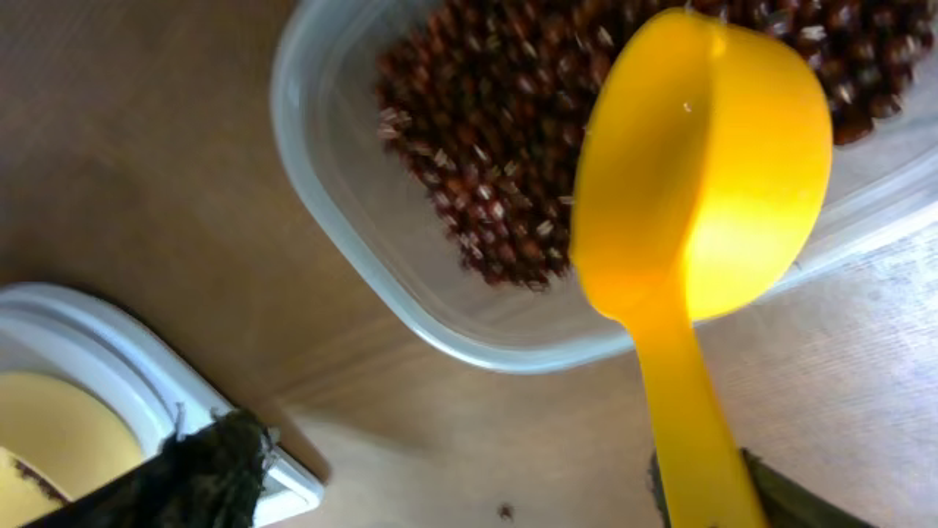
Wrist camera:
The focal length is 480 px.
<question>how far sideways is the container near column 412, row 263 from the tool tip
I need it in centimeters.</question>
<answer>2.4 cm to the left.</answer>
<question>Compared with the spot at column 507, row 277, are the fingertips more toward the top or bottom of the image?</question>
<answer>Bottom.</answer>
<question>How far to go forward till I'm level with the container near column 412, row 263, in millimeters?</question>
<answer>~121 mm.</answer>
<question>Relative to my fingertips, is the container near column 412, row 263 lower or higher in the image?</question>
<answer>Higher.</answer>
